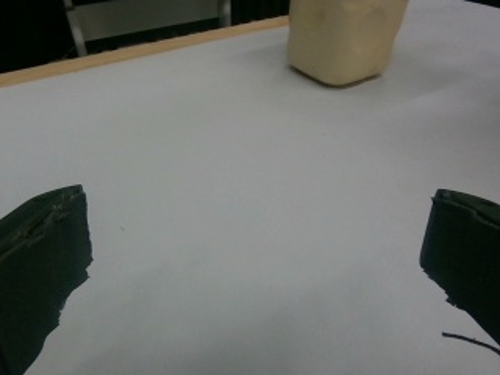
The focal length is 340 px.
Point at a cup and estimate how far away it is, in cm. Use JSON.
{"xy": [344, 36], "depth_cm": 28.6}
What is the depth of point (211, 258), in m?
0.179
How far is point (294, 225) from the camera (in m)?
0.195
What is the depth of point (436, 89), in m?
0.317
